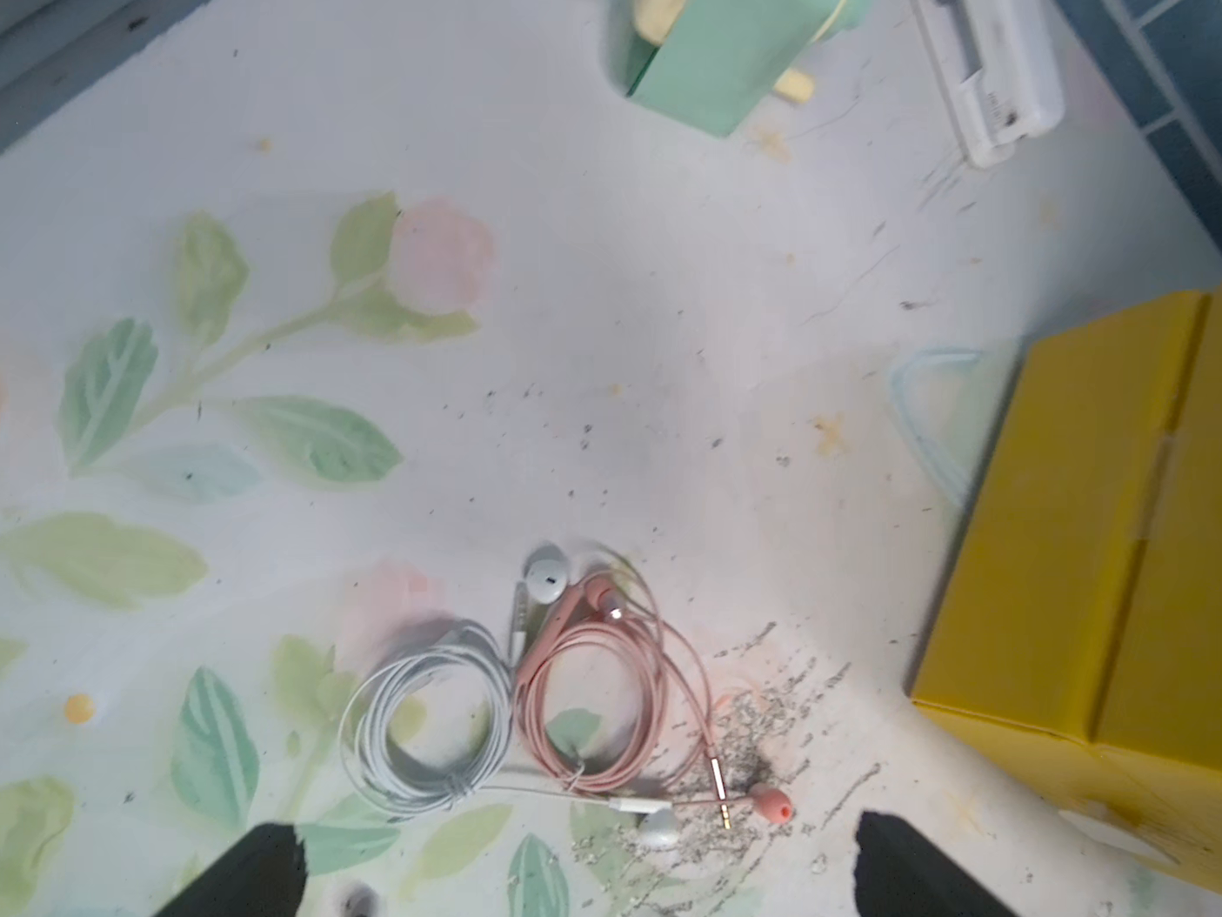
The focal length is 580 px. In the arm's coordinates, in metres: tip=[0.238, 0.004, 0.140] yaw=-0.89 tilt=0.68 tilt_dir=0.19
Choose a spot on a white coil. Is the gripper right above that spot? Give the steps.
White coil: pixel (427, 723)
Where the gripper would land: (451, 686)
Gap right in the image ≈ -0.008 m
Gap up in the image ≈ -0.012 m
Image right, in the arm's axes = (cos(yaw), sin(yaw)) = (cos(-0.89), sin(-0.89)) = (0.629, -0.777)
Image up, in the arm's axes = (-sin(yaw), cos(yaw)) = (0.777, 0.629)
Move = gap right * image right + gap up * image up = -0.008 * (0.629, -0.777) + (-0.012) * (0.777, 0.629) = (-0.014, -0.001) m
Goal = tip + move = (0.238, 0.004) + (-0.014, -0.001) = (0.224, 0.003) m
Length of the move = sqrt((-0.014)^2 + (-0.001)^2) = 0.014 m
Lined up (within 0.02 m)? 0.014 < 0.02, so yes
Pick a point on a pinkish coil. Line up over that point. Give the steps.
Pinkish coil: pixel (599, 706)
Where the gripper would land: (451, 686)
Gap right in the image ≈ 0.059 m
Gap up in the image ≈ -0.012 m
Image right, in the arm's axes = (cos(yaw), sin(yaw)) = (cos(-0.89), sin(-0.89)) = (0.629, -0.777)
Image up, in the arm's axes = (-sin(yaw), cos(yaw)) = (0.777, 0.629)
Move = gap right * image right + gap up * image up = 0.059 * (0.629, -0.777) + (-0.012) * (0.777, 0.629) = (0.028, -0.053) m
Goal = tip + move = (0.238, 0.004) + (0.028, -0.053) = (0.266, -0.049) m
Length of the move = sqrt(0.028^2 + (-0.053)^2) = 0.060 m
Already lined up (within 0.02 m)? 0.060 >= 0.02, so no
